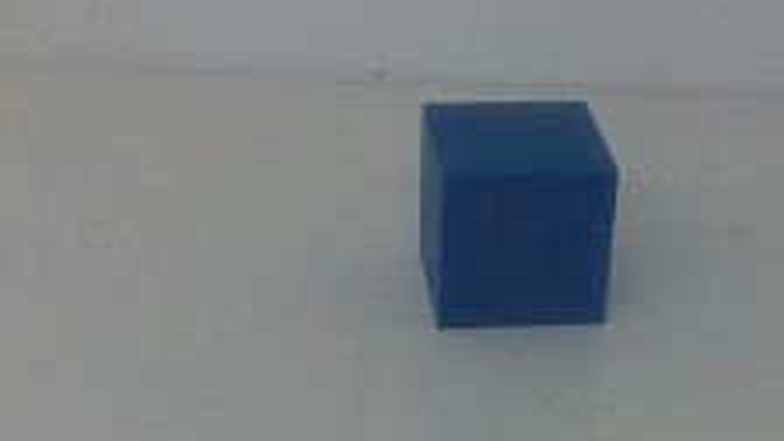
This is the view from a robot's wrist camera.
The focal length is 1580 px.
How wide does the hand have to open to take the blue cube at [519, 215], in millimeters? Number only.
56
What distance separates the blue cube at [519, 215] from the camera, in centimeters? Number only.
45.0
